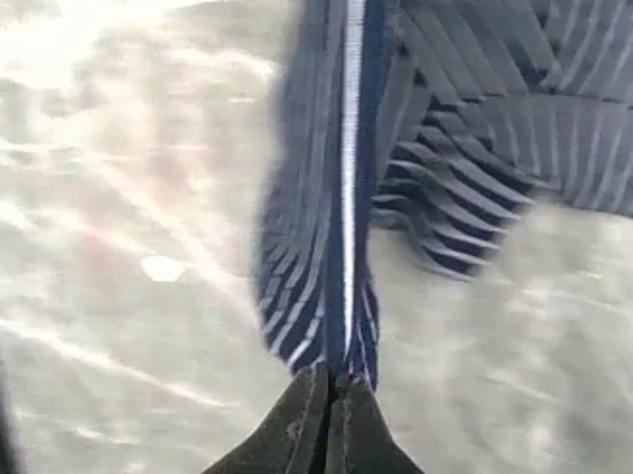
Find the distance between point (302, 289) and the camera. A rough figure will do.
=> 12 inches
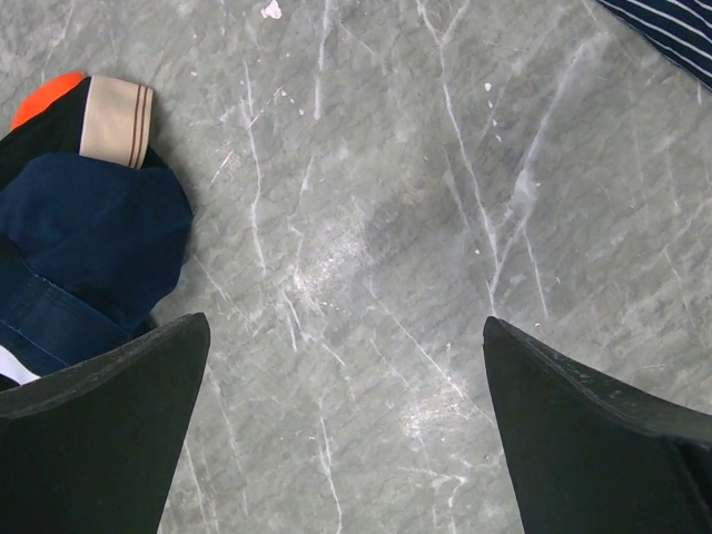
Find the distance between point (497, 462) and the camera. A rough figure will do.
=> 12 inches
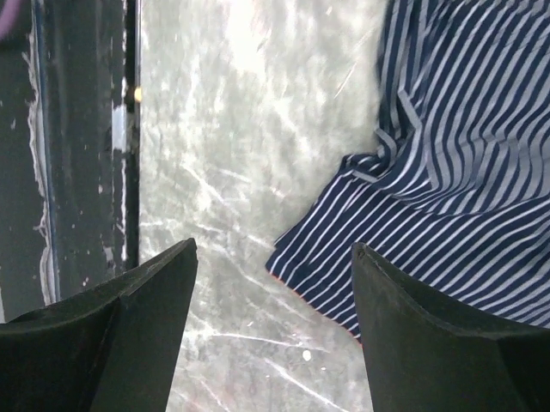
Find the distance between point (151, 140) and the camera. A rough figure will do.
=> 10 inches
